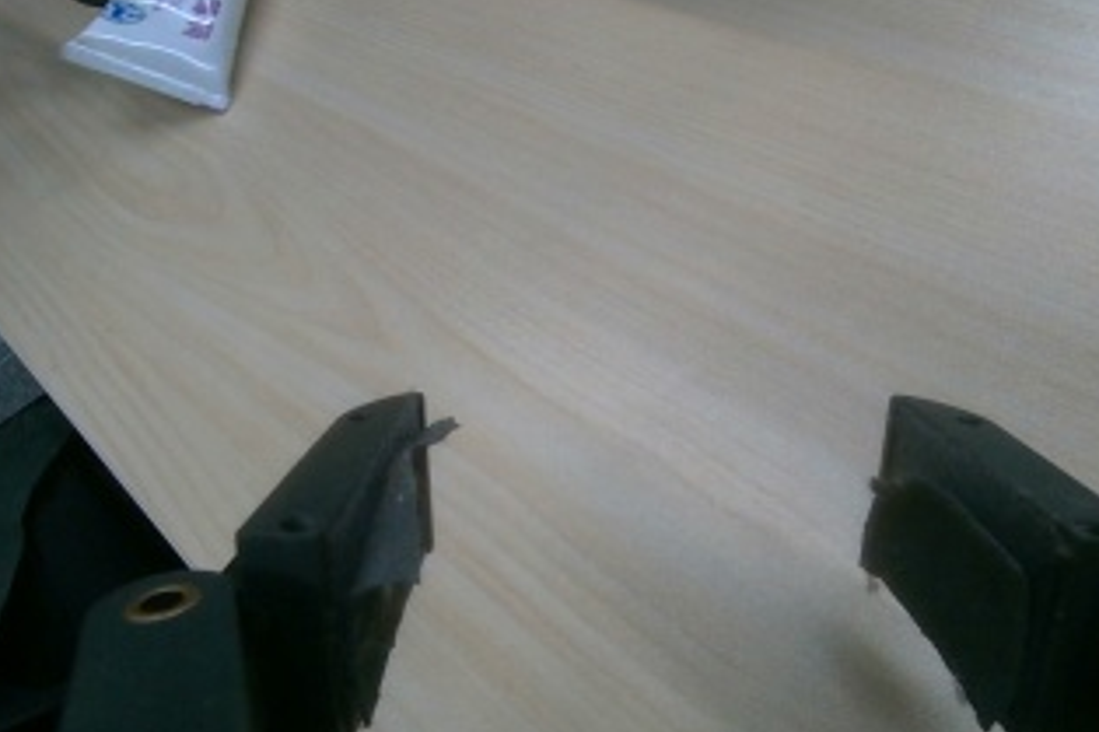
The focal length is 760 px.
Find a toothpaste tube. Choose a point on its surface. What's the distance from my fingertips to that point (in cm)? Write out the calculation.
Where the fingertips would meet: at (643, 436), depth ~ 11.2 cm
Toothpaste tube: at (159, 40), depth ~ 23.7 cm
Forward = object depth - fingertip depth = 23.7 - 11.2 = 12.5 cm
Right of the fingertips ~ -14.2 cm
Down from the fingertips ~ -11.7 cm
Straight-line distance = sqrt(forward**2 + right**2 + down**2) = sqrt(12.5**2 + (-14.2)**2 + (-11.7)**2) = 22.2 cm
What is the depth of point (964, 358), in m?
0.14
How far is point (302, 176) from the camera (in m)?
0.21
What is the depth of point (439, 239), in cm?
18.4
